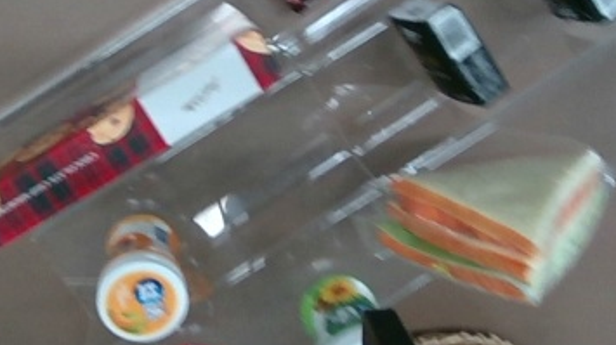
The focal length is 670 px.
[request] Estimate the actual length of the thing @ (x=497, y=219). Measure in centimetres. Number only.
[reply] 13.0
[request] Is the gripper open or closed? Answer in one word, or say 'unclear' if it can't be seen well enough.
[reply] Unclear
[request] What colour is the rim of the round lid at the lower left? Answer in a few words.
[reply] White
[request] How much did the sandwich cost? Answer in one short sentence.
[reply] I can't tell the sandwich's price from the photo.
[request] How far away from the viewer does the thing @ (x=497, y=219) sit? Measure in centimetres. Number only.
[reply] 34.6
